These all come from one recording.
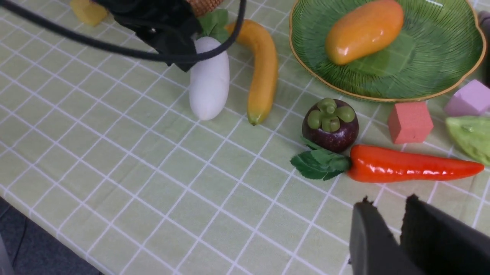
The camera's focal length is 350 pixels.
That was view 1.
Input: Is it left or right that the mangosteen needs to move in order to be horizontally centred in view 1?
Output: left
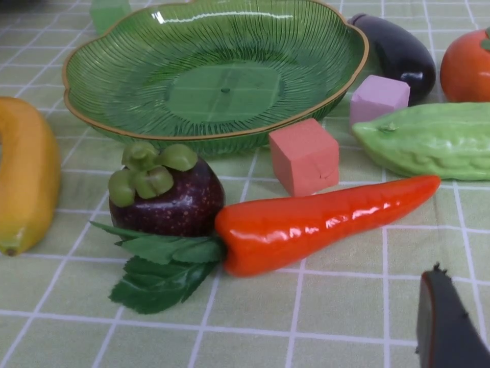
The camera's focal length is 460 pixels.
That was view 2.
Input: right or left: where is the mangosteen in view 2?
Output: left
